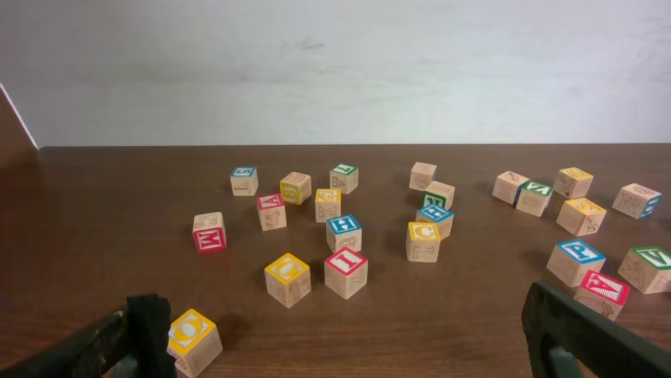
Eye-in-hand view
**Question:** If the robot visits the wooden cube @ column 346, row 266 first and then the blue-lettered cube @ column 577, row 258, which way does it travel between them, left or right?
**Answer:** right

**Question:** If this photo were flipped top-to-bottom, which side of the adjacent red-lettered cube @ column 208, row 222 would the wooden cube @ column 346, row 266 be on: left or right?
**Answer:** right

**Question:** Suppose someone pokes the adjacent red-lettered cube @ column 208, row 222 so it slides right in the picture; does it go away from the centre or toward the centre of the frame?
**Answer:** toward the centre

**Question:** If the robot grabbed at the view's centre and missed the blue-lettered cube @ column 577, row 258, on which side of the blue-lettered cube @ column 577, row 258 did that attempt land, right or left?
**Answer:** left

